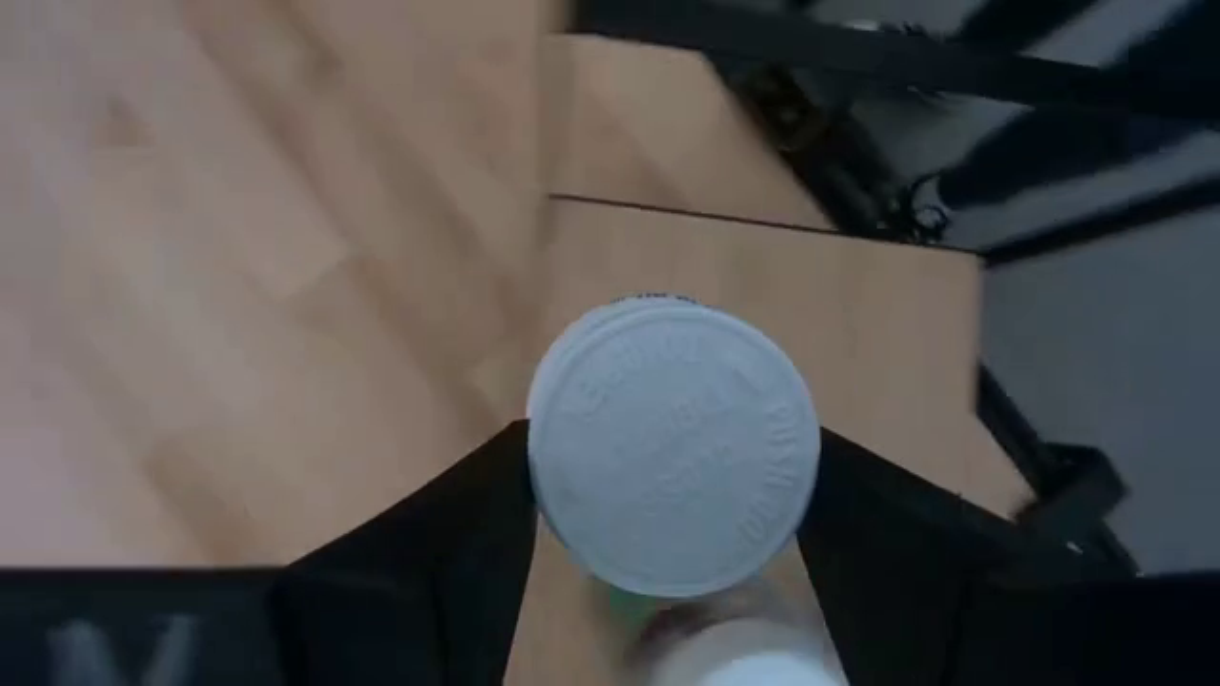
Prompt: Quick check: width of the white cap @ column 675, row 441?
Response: To grasp the white cap @ column 675, row 441, the gripper must open about 1.6 inches.

